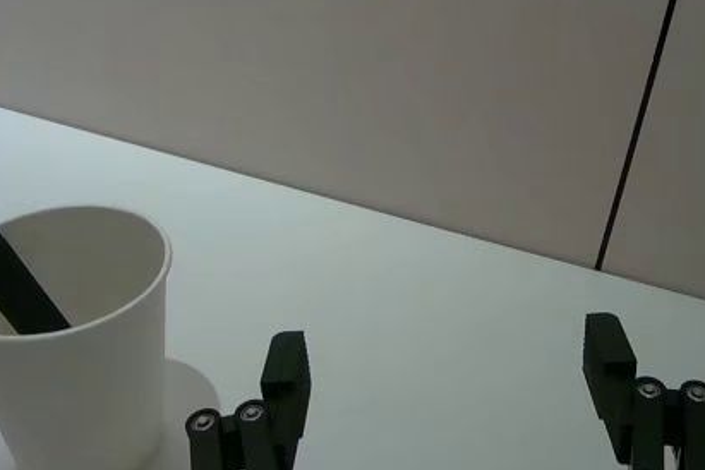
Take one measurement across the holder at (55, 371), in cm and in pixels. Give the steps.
Physical span: about 12.8 cm
Edge pixels: (17, 218), (151, 456)
Span in the image = sqrt((151 - 17)^2 + (456 - 218)^2) = 273 px
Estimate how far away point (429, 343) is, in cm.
42.0
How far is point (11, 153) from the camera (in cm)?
55.2
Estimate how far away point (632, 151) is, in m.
0.451
